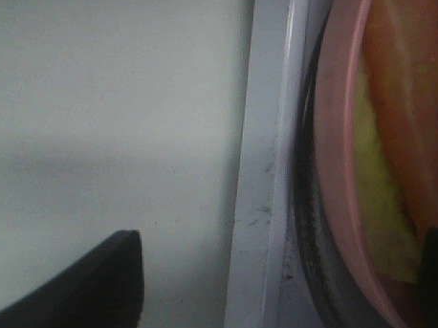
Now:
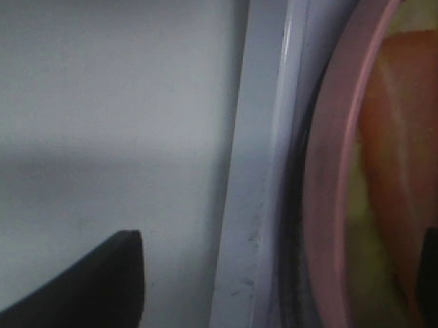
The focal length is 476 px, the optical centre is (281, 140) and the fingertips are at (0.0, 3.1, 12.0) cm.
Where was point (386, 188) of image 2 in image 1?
[393, 117]
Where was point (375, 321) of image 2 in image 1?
[386, 247]
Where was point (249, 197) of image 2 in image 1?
[263, 130]
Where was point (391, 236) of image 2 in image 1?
[398, 165]
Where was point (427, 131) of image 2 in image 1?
[431, 61]
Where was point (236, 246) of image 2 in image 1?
[253, 178]
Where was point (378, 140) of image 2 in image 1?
[383, 69]
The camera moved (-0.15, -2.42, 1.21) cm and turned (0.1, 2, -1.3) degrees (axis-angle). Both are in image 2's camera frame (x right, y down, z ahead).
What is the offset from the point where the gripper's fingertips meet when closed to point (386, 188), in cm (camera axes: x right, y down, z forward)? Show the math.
Match in image 1: (393, 117)
Lens distortion: small
Without the rotation = (393, 117) rotated by (-0.1, -2, 1.3) degrees = (376, 120)
Disparity in y = 120 - 188 = -68 px
Pixels from centre = 120 - 140 = -20 px
Depth = (focal length * move down - pixels from centre * move ahead) / disparity = (476 * (-2.42) - (-20) * 1.21) / (-68) = (-1151.92 - (-24.2)) / (-68) = -1127.72 / (-68) = 16.6 cm
Right of the camera = (x - centre x) * depth / focal length = (386 - 281) * 16.6 / 476 = 3.7 cm
Down from the camera = (y - centre y) * depth / focal length = (188 - 140) * 16.6 / 476 = 1.7 cm
From the fingertips = (right, down, depth) - fingertips = (3.7, 1.7, 16.6) - (0.0, 3.1, 12.0) = (3.7, -1.4, 4.6) cm
If I closed now, would that point be between the fingertips? no
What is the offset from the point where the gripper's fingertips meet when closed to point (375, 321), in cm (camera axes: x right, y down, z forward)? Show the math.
Match in image 1: (386, 247)
Lens distortion: small
Without the rotation = (386, 247) rotated by (-0.1, -2, 1.3) degrees = (366, 249)
Disparity in y = 249 - 321 = -72 px
Pixels from centre = 249 - 140 = 109 px
Depth = (focal length * move down - pixels from centre * move ahead) / disparity = (476 * (-2.42) - 109 * 1.21) / (-72) = (-1151.92 - 131.89) / (-72) = -1283.81 / (-72) = 17.8 cm
Right of the camera = (x - centre x) * depth / focal length = (375 - 281) * 17.8 / 476 = 3.5 cm
Down from the camera = (y - centre y) * depth / focal length = (321 - 140) * 17.8 / 476 = 6.8 cm
From the fingertips = (right, down, depth) - fingertips = (3.5, 6.8, 17.8) - (0.0, 3.1, 12.0) = (3.5, 3.7, 5.8) cm
If I closed now, would that point be between the fingertips? no
